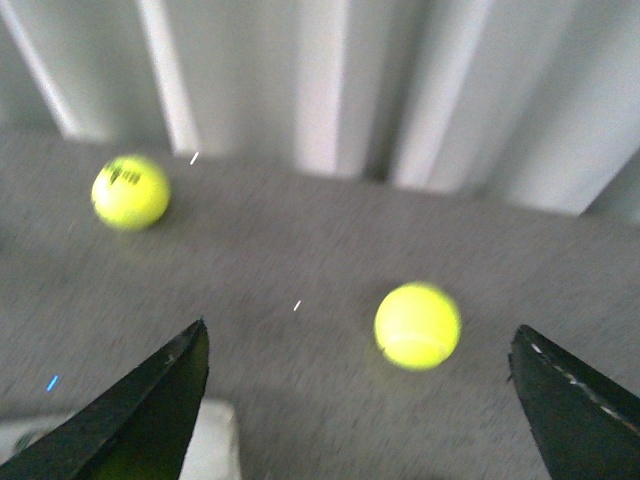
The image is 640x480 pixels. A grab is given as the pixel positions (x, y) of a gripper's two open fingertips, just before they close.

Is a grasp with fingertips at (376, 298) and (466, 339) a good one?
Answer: Yes

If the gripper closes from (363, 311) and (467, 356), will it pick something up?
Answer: Yes

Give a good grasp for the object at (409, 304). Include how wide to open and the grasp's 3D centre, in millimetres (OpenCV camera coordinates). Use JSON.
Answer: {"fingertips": [[375, 292], [453, 374]], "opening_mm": 89, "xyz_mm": [74, 69, 321]}

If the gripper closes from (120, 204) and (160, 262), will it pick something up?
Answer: No

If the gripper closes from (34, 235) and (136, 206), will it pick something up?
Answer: No

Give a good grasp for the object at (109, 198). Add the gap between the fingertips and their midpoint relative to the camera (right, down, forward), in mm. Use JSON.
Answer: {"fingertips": [[85, 211], [178, 183]], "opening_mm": 90, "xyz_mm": [-185, -48, 393]}

